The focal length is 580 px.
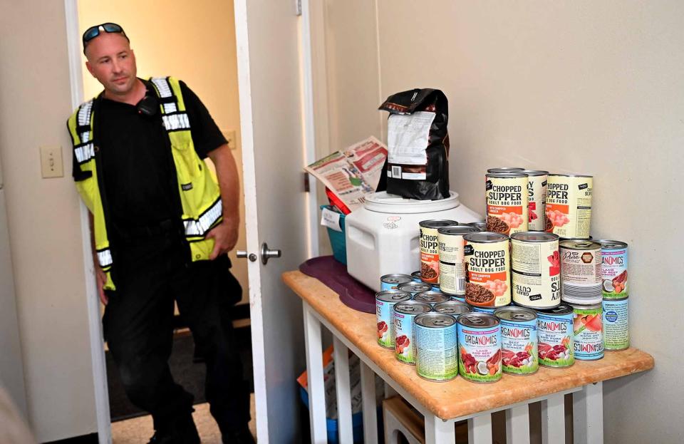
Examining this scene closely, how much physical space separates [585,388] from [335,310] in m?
0.52

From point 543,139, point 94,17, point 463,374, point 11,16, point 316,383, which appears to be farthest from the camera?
point 94,17

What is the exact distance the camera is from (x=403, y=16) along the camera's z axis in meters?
1.71

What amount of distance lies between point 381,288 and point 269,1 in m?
1.06

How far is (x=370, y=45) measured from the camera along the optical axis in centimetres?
196

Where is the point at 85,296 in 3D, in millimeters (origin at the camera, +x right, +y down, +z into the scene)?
(-1064, 307, 2393)

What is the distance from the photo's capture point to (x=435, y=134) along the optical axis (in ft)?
4.14

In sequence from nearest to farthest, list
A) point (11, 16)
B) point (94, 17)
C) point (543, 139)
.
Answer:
point (543, 139) → point (11, 16) → point (94, 17)

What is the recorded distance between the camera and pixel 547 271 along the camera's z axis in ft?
3.11

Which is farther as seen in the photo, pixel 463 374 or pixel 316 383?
pixel 316 383

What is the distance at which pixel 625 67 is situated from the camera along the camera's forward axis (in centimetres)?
99

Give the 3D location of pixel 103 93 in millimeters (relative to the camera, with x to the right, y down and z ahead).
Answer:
(-944, -511, 2287)

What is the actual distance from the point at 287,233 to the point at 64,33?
120cm

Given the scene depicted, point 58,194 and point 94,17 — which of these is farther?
point 94,17

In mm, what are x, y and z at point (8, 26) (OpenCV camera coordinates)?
(-1267, -744, 2193)

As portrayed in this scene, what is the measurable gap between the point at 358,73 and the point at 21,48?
1.30 meters

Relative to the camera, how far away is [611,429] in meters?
1.11

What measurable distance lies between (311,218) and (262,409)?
2.99 ft

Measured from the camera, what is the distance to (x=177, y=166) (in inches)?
85.4

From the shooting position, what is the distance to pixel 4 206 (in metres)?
2.24

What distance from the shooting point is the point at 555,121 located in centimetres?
115

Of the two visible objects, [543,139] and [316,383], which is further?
[316,383]

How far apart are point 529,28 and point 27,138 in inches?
76.3
